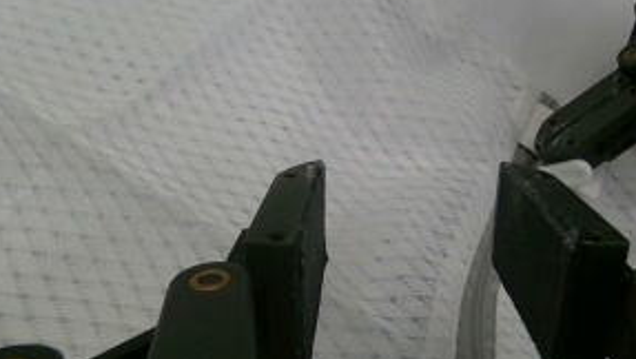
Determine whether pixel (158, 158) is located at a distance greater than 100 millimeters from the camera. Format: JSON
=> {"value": true}
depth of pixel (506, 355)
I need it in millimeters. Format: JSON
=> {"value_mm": 156}
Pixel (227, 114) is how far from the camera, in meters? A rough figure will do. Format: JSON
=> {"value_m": 0.17}
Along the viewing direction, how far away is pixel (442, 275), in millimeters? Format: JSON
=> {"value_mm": 161}
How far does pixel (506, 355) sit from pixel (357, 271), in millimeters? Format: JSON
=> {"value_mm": 59}
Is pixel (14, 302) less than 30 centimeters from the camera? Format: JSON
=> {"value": true}
